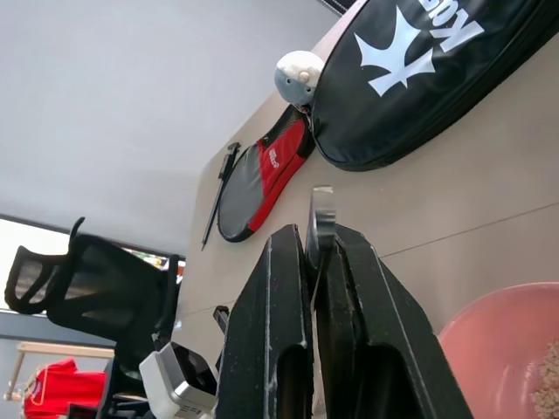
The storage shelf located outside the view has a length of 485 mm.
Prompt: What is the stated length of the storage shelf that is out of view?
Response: The storage shelf is stated to be 485 mm long.

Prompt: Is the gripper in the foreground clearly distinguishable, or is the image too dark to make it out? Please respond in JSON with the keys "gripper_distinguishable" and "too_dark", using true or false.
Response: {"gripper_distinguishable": true, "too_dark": false}

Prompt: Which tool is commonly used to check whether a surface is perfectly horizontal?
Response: A spirit level

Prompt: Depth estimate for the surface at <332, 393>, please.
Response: It's roughly 2.5 inches from the lens.

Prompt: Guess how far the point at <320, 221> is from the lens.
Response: Close to 2.8 inches.

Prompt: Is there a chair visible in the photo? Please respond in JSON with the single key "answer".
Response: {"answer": "yes"}

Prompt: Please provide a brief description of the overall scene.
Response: The photo shows an indoor room viewed at a tilt from above a pale tabletop, with the dark fingers of a gripper in the foreground. Several items rest on the table, including a bowl containing small pale grains and dark cases with printed markings. Furniture and a red cloth on a rack appear in the background.

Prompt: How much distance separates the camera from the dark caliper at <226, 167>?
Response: 29.3 inches from the camera.

